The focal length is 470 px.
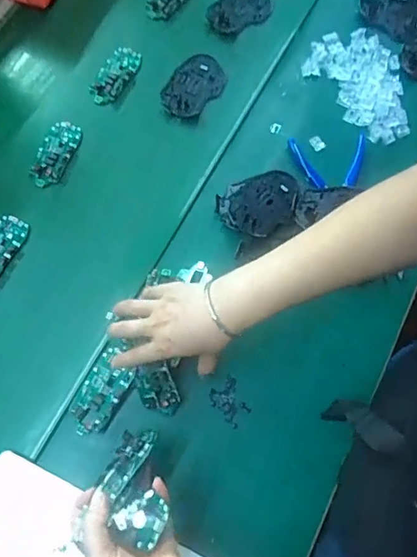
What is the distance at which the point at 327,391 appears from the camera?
1.888 ft

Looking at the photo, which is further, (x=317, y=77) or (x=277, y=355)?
(x=317, y=77)

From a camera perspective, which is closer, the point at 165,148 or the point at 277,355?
the point at 277,355

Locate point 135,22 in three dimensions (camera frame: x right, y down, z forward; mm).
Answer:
(-111, -387, 708)

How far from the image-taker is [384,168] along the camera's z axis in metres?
0.63

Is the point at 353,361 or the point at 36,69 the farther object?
the point at 36,69

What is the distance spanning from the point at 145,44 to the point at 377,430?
0.61 m

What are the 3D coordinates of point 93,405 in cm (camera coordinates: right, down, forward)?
(-12.5, 13.8, 52.3)

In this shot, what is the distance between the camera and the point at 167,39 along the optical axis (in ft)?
2.30

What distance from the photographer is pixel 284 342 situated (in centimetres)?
57.0

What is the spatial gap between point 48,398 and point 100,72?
0.45 m

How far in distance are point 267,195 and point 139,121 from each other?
212mm

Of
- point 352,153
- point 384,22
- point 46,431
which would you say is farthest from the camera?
point 384,22

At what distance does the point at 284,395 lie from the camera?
573mm

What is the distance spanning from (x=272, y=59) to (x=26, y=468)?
624 millimetres

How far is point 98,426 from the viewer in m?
0.52

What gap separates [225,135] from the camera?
651 millimetres

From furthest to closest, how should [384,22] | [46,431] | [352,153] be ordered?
[384,22], [352,153], [46,431]

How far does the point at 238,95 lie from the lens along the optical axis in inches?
26.32

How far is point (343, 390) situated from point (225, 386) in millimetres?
146

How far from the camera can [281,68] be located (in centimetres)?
68.1

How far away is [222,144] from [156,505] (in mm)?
446

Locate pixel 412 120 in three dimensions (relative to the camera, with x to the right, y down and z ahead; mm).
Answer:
(286, -222, 656)
